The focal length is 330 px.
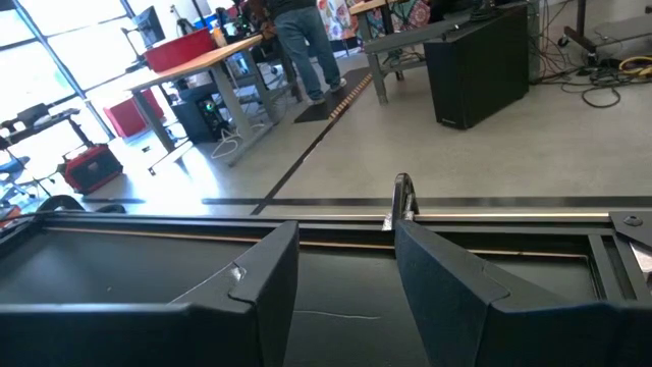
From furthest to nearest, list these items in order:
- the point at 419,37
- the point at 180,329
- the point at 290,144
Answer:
the point at 290,144, the point at 419,37, the point at 180,329

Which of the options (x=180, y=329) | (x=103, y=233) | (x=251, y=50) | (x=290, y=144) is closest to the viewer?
(x=180, y=329)

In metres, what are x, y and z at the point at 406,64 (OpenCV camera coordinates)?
(0.706, -1.002, 2.834)

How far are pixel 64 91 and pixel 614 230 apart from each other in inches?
226.02

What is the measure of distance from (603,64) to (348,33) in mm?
3628

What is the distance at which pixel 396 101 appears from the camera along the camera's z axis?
9.663 feet

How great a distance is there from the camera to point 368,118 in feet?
9.29

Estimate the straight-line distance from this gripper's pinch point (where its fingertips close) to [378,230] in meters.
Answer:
0.20

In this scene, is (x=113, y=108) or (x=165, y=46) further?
(x=113, y=108)

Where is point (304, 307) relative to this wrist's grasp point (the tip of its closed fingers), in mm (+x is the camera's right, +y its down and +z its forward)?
(-28, 88, 172)

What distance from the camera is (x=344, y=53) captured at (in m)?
5.25

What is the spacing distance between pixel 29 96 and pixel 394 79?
448.5 centimetres

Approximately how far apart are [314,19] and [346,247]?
3.12 meters

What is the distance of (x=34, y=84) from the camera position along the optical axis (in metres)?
4.16

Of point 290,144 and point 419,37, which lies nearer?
point 419,37

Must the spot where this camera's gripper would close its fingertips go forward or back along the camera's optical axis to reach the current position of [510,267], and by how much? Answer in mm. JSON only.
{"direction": "forward", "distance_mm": 138}

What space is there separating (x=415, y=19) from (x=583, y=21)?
4.291 ft

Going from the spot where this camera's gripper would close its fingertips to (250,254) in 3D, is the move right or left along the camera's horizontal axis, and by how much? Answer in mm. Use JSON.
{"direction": "left", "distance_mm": 28}

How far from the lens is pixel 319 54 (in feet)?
10.75

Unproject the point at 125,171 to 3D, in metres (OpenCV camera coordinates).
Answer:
(-2.357, -0.120, 3.916)

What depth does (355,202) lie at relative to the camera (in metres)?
1.89

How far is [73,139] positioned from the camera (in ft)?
12.97

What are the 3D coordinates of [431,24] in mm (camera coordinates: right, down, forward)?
(762, -1117, 2350)

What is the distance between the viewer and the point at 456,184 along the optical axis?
5.673 feet

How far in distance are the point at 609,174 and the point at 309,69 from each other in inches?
100.99

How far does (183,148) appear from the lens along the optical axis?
3.89 meters
